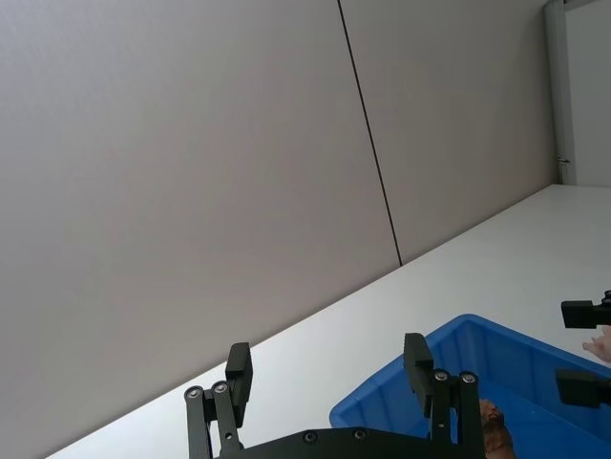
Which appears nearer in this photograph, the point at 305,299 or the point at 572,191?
the point at 305,299

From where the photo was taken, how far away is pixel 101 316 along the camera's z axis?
45.2cm

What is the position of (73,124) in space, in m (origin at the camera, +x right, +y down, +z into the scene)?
(-0.261, -0.110, 0.415)

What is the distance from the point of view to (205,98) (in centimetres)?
47.5

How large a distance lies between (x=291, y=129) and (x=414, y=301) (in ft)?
0.985

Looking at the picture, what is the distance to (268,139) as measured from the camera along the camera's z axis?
0.518 m

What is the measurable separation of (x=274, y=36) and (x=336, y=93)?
0.383 ft

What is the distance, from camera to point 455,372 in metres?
0.365

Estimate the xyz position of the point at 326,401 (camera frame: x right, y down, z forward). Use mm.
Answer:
(21, 193, 409)

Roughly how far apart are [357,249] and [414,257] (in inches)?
4.98

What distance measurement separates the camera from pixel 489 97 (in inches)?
26.76

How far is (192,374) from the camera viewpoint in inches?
20.23

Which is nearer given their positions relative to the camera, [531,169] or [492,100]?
[492,100]

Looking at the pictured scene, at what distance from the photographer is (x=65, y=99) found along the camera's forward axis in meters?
0.409

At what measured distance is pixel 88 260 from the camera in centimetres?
43.7

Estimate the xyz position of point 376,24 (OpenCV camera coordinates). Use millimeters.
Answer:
(105, -300, 563)

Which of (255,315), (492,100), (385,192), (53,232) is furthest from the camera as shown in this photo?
(492,100)

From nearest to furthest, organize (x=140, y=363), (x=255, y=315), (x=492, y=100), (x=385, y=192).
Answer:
(x=140, y=363) < (x=255, y=315) < (x=385, y=192) < (x=492, y=100)

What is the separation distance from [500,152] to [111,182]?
2.189ft

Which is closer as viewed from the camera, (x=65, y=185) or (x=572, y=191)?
(x=65, y=185)

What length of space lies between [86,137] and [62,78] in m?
0.064

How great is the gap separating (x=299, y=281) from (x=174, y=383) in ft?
0.726

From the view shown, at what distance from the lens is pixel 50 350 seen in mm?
432
